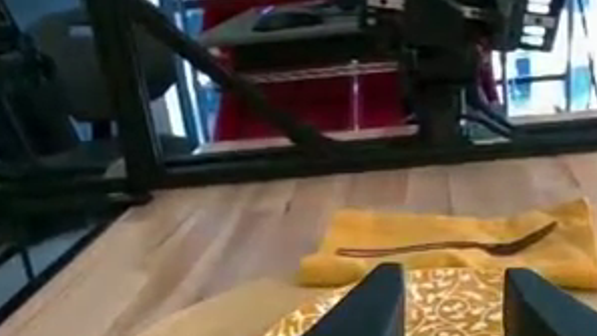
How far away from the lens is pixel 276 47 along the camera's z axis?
3.642 ft

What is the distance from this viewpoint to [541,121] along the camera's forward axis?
2.602 ft

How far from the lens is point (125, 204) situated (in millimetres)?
813

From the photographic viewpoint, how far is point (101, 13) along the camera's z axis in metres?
0.75

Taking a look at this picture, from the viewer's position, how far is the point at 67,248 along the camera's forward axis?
2.195 ft

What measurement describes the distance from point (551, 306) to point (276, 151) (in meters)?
0.73

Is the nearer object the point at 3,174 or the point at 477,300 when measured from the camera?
the point at 477,300

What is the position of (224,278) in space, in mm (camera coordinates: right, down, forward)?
(-59, 92, 553)

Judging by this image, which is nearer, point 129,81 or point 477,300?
point 477,300

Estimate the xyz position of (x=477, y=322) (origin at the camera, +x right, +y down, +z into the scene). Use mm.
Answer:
(116, 100, 409)

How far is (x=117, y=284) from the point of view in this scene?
573mm

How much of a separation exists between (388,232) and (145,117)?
0.36m

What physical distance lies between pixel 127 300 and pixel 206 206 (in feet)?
0.67

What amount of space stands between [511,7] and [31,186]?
2.080 feet

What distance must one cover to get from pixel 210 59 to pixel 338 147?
17.8 cm

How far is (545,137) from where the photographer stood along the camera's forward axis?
743 mm

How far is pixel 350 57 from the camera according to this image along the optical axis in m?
1.08

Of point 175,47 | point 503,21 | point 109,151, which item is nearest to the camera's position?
point 503,21

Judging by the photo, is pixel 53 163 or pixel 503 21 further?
pixel 53 163

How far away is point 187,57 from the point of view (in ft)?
2.51

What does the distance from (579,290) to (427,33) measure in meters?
0.25

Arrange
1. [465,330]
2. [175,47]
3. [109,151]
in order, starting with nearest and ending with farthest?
1. [465,330]
2. [175,47]
3. [109,151]

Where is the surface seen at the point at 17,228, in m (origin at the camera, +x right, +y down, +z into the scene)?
(-0.352, 0.077, 0.884)
